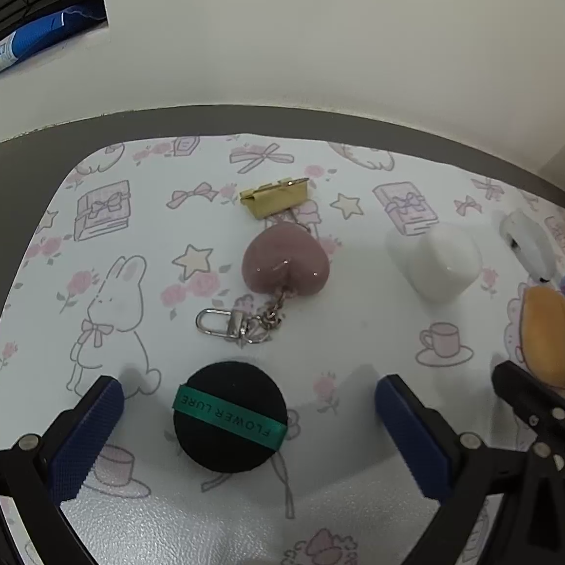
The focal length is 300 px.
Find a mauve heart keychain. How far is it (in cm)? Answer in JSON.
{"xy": [285, 263], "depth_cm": 11.5}
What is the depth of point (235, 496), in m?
0.091
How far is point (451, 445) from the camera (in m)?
0.060
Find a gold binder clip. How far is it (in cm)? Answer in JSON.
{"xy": [276, 196], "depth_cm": 14.1}
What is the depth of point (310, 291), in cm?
12.1
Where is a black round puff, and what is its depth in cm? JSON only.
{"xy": [230, 415], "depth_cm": 9.2}
